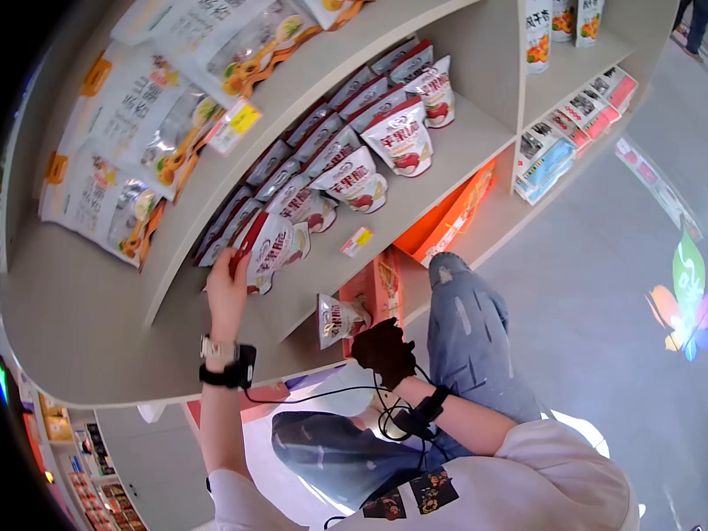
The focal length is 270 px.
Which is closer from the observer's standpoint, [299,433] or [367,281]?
[299,433]

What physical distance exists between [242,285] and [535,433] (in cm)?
45.9

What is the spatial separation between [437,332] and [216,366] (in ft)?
1.140

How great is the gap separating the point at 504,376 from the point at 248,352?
40.3 centimetres

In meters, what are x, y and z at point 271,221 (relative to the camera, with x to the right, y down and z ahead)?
(-0.121, -0.063, 0.383)

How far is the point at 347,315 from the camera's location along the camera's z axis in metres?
0.635

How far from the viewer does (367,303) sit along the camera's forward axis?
719 millimetres

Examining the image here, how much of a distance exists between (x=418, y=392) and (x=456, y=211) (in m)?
0.485

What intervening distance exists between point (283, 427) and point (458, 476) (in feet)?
1.618

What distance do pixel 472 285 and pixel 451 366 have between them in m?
0.137

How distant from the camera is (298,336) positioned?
692 millimetres

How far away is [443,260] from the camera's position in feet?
1.580

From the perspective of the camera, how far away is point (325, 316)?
596mm

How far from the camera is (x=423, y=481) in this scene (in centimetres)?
26.0

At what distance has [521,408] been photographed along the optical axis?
1.124 feet

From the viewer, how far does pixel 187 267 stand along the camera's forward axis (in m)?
0.594

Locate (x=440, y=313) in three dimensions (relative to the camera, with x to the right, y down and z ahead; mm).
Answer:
(139, 79, 422)

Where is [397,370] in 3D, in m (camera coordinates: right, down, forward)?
(0.071, 0.181, 0.442)

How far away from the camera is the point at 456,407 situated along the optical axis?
0.356 metres
